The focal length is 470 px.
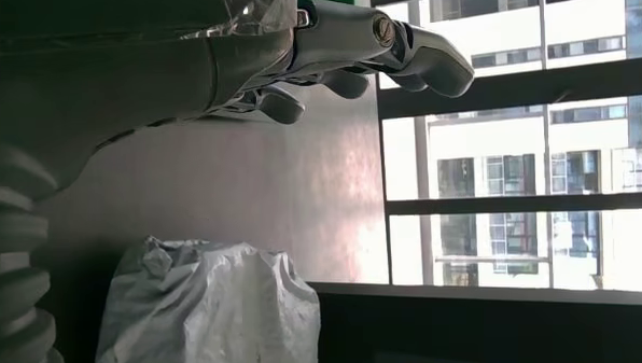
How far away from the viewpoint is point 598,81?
72.35 inches

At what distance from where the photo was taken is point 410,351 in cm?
33.1

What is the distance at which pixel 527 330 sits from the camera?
0.972 feet

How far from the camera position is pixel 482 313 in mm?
309

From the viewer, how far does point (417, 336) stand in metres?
0.33

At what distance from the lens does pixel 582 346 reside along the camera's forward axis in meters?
0.28

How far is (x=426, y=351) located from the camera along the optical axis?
1.069ft

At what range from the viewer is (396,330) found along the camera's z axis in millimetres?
336
